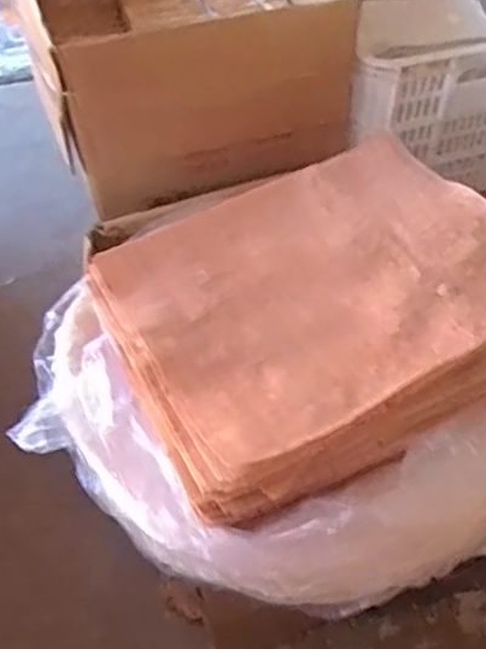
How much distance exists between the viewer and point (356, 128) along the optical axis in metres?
1.147

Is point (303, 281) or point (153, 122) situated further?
point (153, 122)

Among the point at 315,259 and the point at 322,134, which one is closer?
the point at 315,259

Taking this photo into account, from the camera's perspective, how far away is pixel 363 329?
67.0 cm

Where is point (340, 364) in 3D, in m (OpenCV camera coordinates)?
(0.091, 0.037, 0.645)

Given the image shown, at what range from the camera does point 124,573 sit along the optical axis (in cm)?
144.0

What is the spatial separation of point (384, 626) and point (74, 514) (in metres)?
0.656

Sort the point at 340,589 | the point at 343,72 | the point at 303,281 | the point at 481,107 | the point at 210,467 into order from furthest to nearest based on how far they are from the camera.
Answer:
the point at 481,107 > the point at 343,72 > the point at 303,281 > the point at 340,589 > the point at 210,467

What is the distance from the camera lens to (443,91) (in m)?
1.125

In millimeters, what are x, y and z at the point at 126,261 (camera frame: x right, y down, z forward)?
(-120, -66, 757)

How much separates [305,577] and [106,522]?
884mm

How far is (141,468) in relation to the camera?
72.4 centimetres

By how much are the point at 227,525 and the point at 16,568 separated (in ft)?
3.186

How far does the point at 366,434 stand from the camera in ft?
2.043

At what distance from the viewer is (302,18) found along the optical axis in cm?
95.8

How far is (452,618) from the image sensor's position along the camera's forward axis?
52.65 inches

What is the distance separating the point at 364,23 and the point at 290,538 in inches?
35.59

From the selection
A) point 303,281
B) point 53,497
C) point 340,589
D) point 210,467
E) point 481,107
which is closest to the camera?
point 210,467

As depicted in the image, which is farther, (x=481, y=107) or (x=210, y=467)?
(x=481, y=107)

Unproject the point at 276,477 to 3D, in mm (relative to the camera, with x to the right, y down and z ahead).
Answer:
(29, 127, 589)

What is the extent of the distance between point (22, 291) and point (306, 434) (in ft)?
4.701

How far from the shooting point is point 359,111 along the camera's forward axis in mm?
1125

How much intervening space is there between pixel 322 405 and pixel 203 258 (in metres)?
0.240
